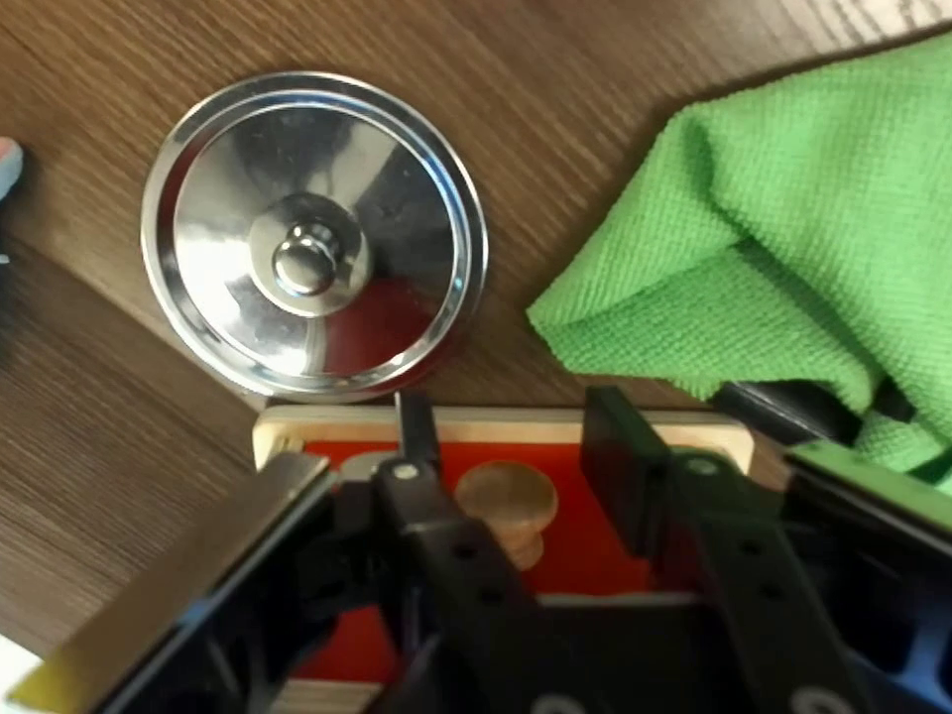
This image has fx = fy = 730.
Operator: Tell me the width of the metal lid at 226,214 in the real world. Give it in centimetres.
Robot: 10.1 cm
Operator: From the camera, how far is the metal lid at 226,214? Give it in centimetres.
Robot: 20.7 cm
